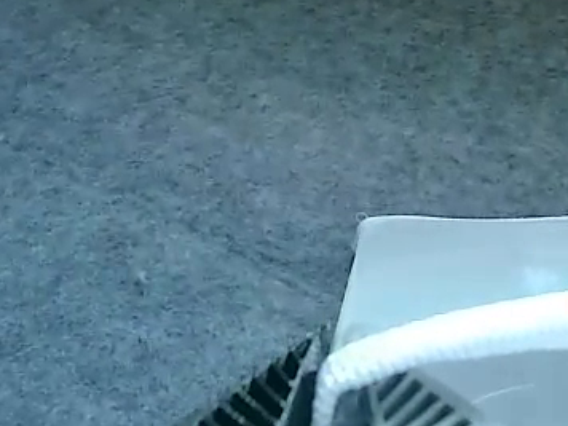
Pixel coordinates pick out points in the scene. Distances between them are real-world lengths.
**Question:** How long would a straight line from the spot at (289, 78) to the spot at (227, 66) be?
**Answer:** roughly 1.3 in

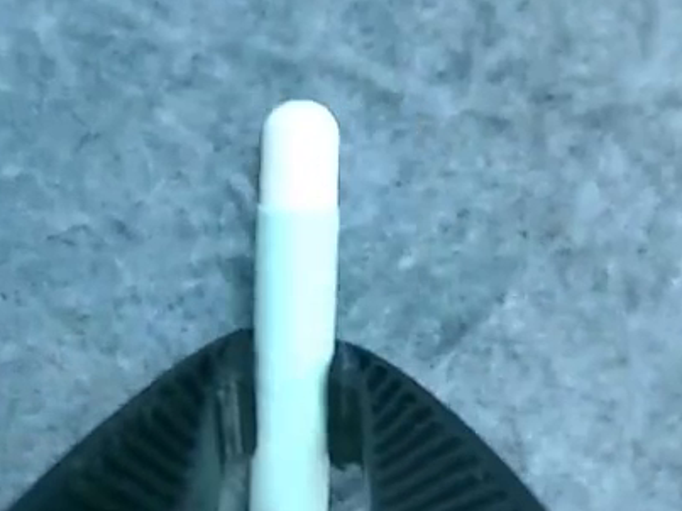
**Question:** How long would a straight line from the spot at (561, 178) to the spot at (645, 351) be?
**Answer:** roughly 1.3 in

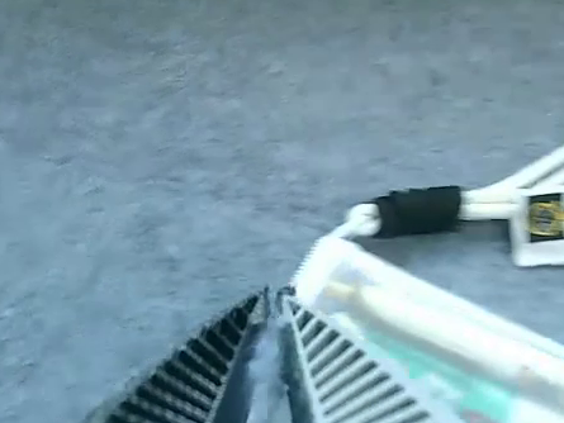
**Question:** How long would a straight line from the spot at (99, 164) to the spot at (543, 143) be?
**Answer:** roughly 9.8 in

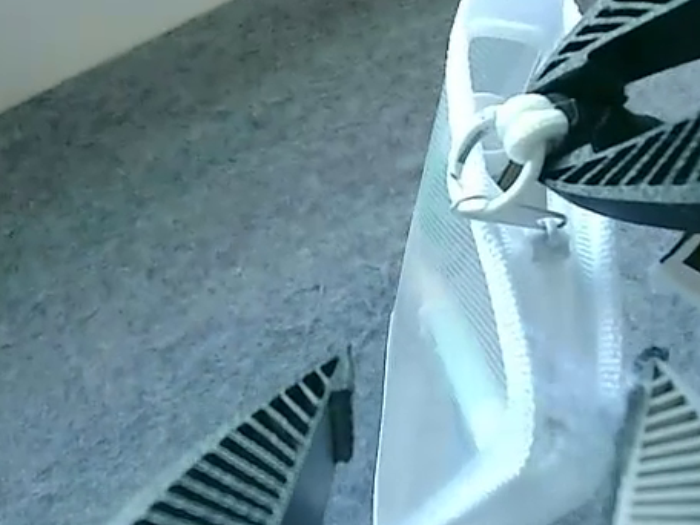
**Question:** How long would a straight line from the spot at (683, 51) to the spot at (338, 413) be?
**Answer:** roughly 3.7 in

